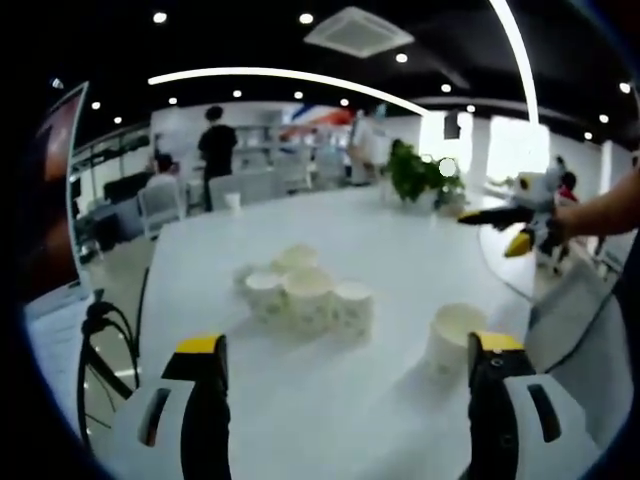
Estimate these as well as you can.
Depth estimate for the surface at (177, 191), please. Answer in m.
1.62 m
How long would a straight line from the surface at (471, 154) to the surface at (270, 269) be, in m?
5.57 m
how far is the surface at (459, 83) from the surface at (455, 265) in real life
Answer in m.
4.66 m
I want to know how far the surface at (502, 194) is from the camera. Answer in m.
2.38 m
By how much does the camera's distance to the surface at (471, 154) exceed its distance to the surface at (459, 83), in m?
1.27 m
